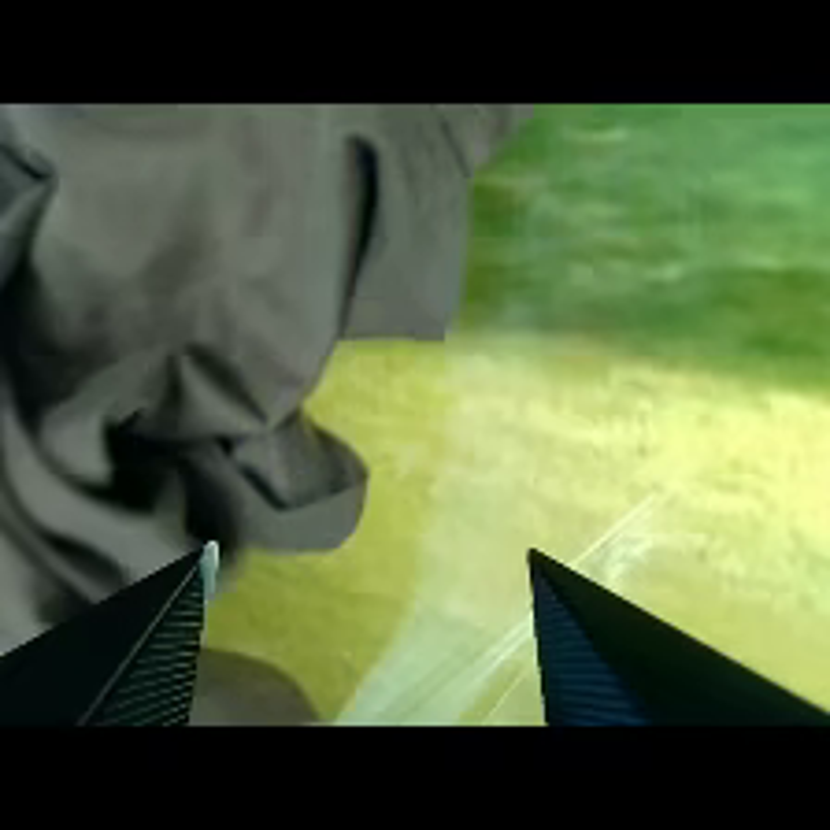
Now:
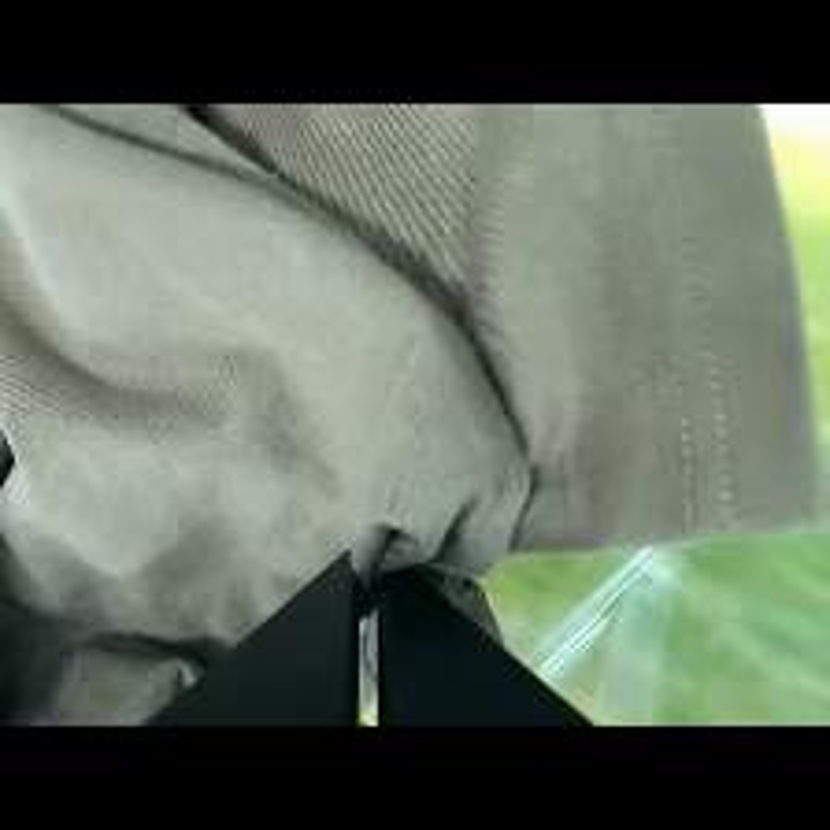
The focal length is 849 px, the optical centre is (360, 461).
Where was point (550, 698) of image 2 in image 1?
on the gripper
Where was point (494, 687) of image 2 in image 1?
on the gripper
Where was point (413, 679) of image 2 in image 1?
on the gripper
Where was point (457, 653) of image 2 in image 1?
on the gripper
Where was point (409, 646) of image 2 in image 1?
on the gripper
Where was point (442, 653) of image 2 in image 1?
on the gripper
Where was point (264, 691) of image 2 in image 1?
on the gripper
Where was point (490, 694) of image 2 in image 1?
on the gripper
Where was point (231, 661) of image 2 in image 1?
on the gripper
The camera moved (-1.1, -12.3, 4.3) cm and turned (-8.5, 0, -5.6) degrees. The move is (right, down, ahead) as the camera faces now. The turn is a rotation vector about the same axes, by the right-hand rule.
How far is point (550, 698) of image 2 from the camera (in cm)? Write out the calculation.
In image 1: it moves with the camera, so can't triangulate
Estimated depth ≈ 12.8 cm
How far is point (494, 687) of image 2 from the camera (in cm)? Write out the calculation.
In image 1: it moves with the camera, so can't triangulate
Estimated depth ≈ 13.0 cm
